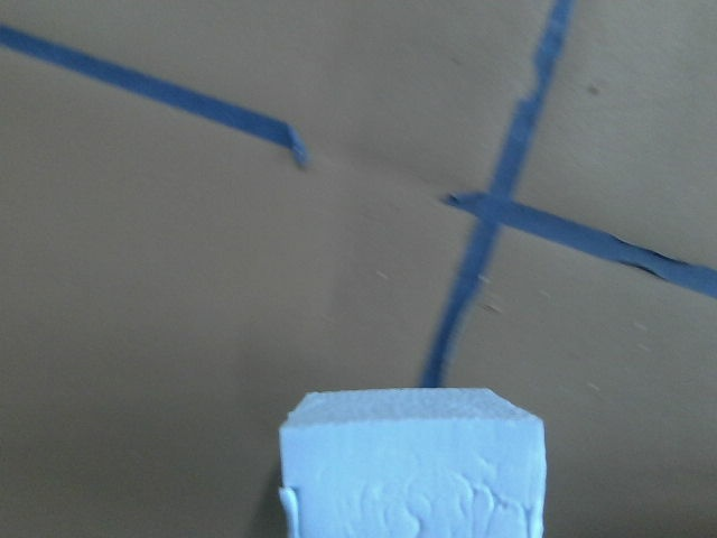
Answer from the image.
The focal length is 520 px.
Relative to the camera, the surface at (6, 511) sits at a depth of 8.5 in.
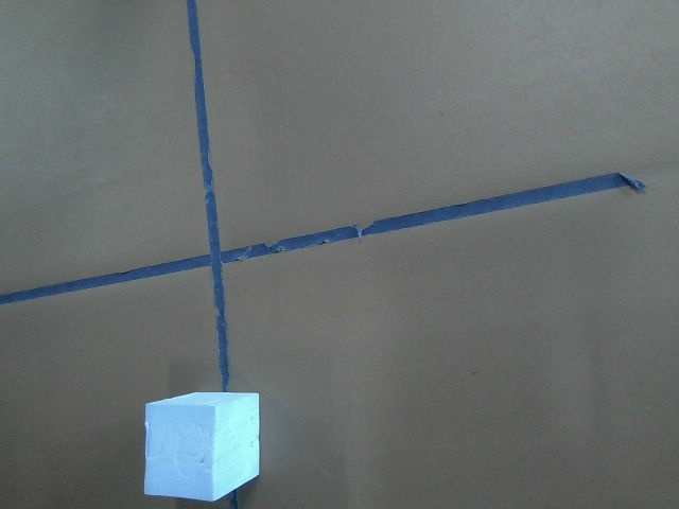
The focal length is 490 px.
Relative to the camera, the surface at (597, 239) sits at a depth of 12.5 in.
